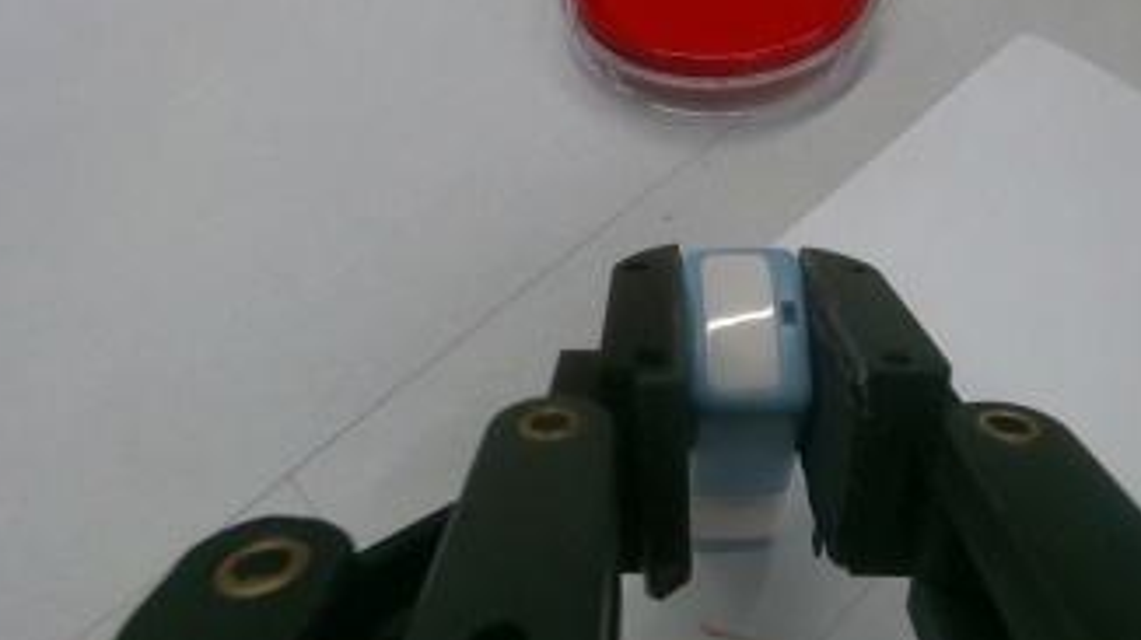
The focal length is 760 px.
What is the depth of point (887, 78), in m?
0.184
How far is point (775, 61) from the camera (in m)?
0.171
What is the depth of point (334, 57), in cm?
19.9
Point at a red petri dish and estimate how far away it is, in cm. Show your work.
Location: (719, 40)
Opposite edges: (575, 38), (859, 38)
Size in pixels = 859 - 575 = 284 px
Physical size ≈ 6.7 cm
Distance from the camera = focal length · physical size / size in pixels = 760 · 6.7 / 284 = 17.9 cm
